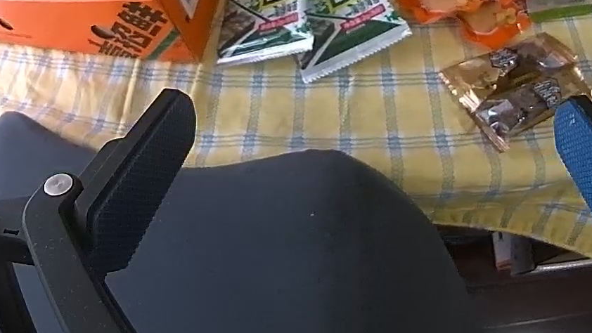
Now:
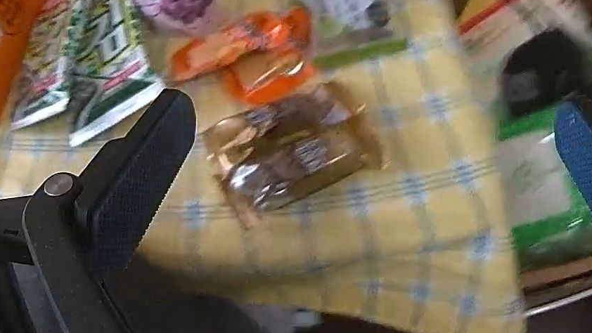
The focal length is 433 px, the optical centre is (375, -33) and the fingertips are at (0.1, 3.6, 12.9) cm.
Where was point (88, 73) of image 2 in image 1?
[317, 12]
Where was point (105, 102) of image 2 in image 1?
[344, 41]
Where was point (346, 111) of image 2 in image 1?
[562, 59]
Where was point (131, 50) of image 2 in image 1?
out of view
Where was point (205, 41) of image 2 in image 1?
out of view
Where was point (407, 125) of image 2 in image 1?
out of view
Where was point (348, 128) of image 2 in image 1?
[566, 73]
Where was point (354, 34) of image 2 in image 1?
out of view
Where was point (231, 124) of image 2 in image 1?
[476, 64]
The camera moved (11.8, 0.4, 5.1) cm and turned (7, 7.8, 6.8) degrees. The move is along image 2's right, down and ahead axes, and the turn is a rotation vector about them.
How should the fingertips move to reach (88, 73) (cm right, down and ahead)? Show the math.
Match in image 1: (317, 12)
Lens distortion: too large to triangulate
Estimated depth ≈ 23.8 cm
Right of the camera ≈ -19.3 cm
Down from the camera ≈ 7.1 cm
From the fingertips = (right, down, depth) - fingertips = (-19.3, 7.1, 23.8) - (0.1, 3.6, 12.9) = (-19.4, 3.5, 10.9) cm
Between the fingers? no
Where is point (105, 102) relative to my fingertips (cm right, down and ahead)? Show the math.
Match in image 1: (344, 41)
Lens distortion: too large to triangulate
Estimated depth ≈ 22.3 cm
Right of the camera ≈ -17.0 cm
Down from the camera ≈ 8.4 cm
From the fingertips = (right, down, depth) - fingertips = (-17.0, 8.4, 22.3) - (0.1, 3.6, 12.9) = (-17.1, 4.8, 9.4) cm
Between the fingers? no
